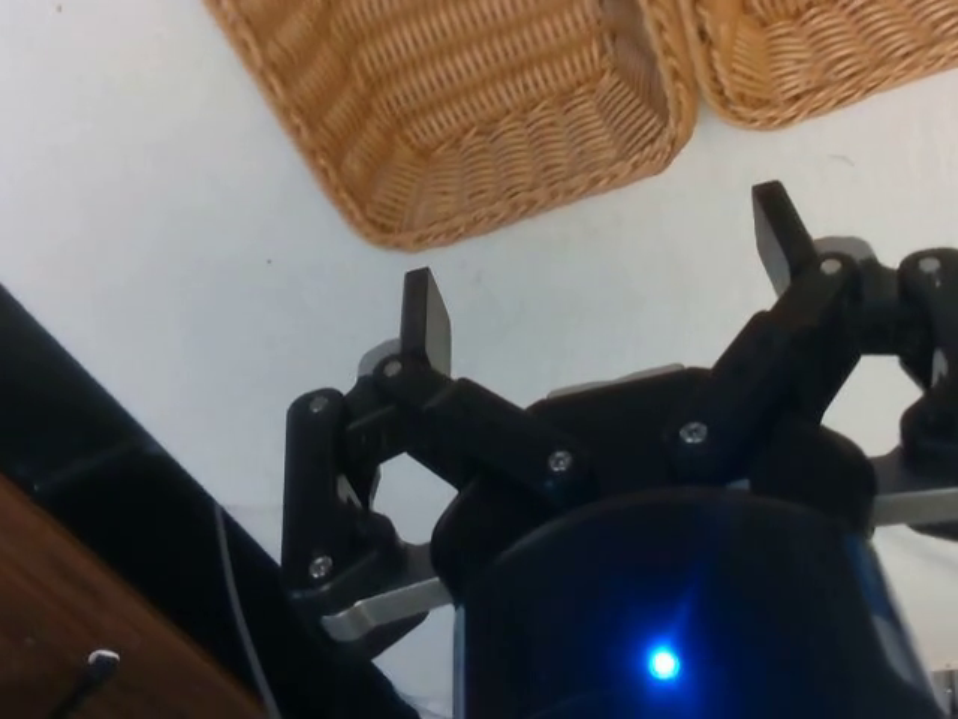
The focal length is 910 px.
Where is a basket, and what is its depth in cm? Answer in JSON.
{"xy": [446, 120], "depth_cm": 51.1}
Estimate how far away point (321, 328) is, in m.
0.635
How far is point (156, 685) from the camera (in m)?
1.061
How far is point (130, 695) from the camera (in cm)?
108.0
